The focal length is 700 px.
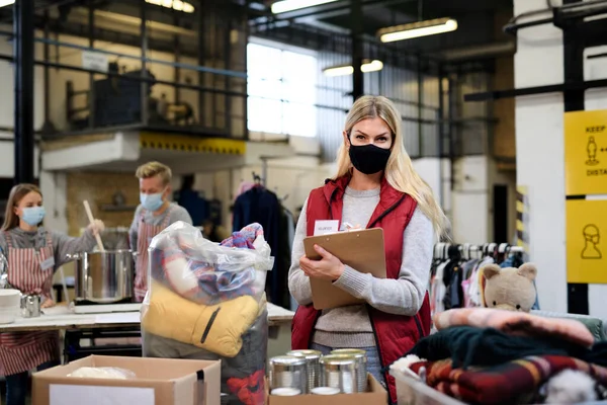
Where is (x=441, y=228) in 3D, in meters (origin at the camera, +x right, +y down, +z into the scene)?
(0.43, 0.08, 2.19)

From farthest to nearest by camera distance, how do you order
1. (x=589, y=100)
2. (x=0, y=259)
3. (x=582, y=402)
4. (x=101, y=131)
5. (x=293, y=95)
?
(x=293, y=95), (x=101, y=131), (x=589, y=100), (x=0, y=259), (x=582, y=402)

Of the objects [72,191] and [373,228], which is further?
[72,191]

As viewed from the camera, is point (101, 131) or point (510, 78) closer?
point (101, 131)

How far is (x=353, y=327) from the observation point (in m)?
2.03

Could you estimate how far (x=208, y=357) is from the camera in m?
1.78

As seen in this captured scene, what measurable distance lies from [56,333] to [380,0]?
19.2ft

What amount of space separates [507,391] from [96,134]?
9.50 m

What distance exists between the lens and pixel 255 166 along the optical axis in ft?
37.7

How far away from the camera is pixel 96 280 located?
11.0 feet

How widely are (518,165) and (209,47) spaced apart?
7.61 m

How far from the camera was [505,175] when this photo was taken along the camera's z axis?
16.3 metres

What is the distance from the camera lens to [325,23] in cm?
1526

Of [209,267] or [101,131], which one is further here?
[101,131]

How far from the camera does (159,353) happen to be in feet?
5.91

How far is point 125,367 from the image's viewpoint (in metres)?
1.77

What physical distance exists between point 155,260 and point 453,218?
46.8ft

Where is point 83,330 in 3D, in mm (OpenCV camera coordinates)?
(-1009, 587, 3205)

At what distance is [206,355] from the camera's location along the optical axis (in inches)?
69.9

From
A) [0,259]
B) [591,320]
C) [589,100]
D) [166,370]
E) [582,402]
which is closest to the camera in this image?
[582,402]

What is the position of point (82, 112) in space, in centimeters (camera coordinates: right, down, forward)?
(-350, -142, 1106)

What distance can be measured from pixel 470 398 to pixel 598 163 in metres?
4.25

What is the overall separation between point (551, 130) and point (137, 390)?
450cm
